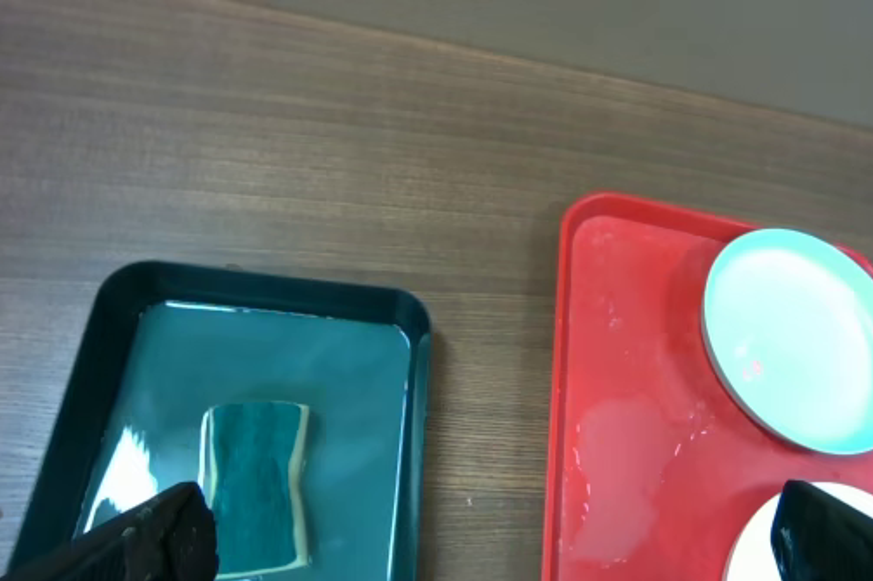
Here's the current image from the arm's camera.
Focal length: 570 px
### Estimate the left/right move needed to align the gripper with the green-topped sponge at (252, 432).
left: 13.2 centimeters

### Which lies nearer to the arm's fingertips, the red tray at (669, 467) or the turquoise plate at (807, 340)?
the red tray

### How far forward, along the gripper's axis, is the green-topped sponge from the tips of the jaws?
17.6 centimeters

